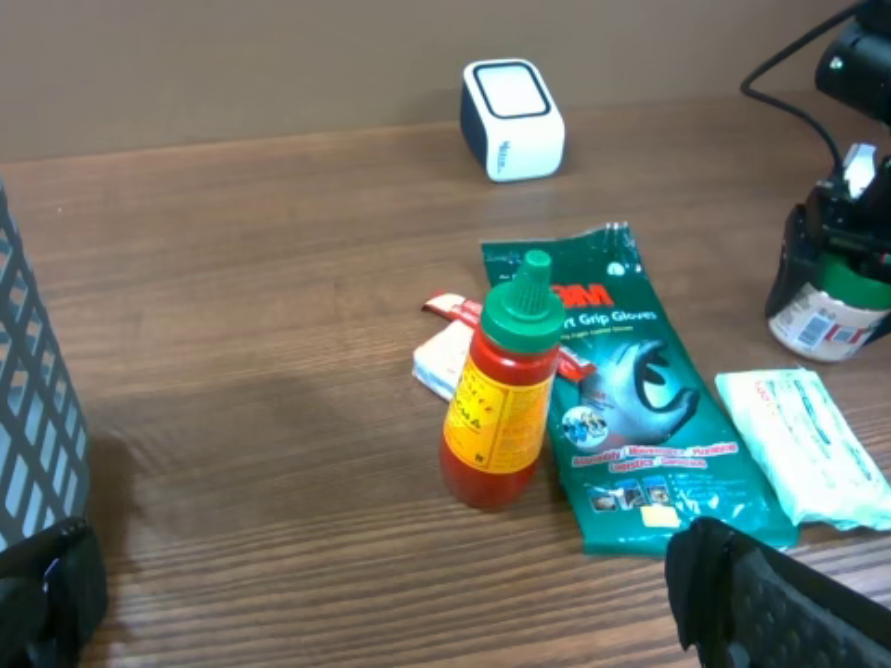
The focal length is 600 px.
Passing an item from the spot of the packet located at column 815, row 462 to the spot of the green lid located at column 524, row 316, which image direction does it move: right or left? left
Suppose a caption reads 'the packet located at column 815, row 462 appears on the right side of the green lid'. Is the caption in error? no
